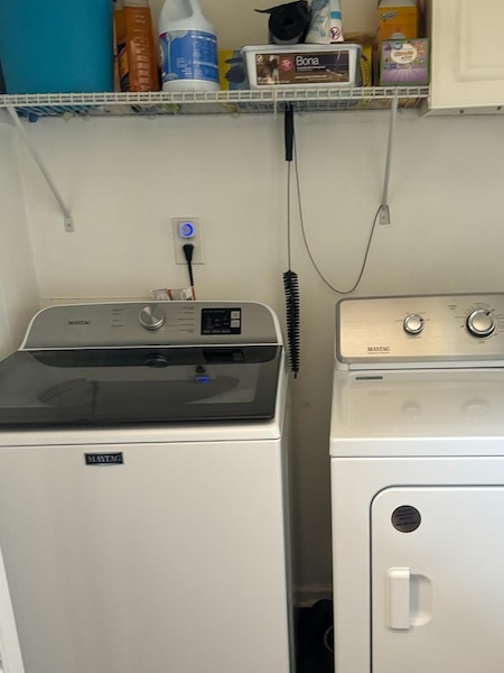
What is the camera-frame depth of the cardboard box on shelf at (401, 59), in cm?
168.3
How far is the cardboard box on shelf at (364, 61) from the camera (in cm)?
181.8
